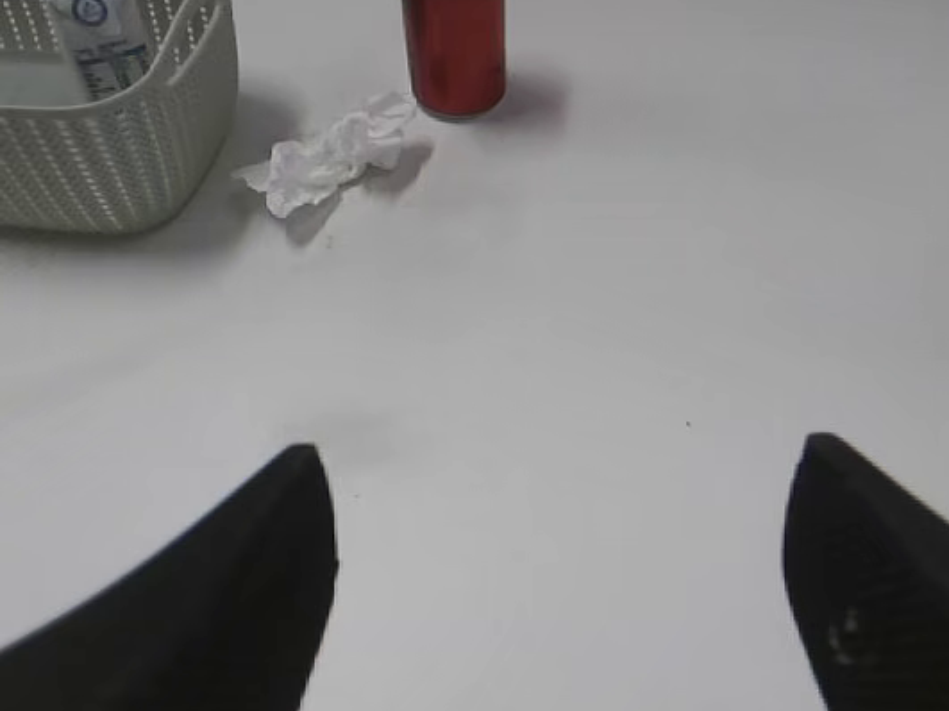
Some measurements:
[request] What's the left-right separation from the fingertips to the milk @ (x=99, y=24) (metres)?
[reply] Left by 0.215 metres.
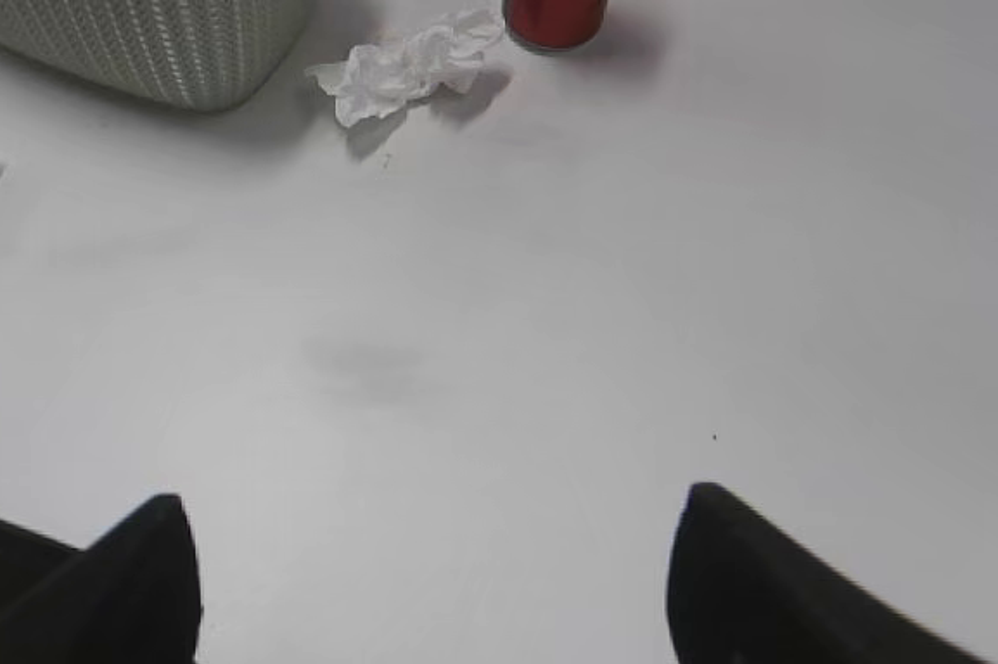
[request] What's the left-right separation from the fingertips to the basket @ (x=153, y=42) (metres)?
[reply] Left by 0.119 metres.
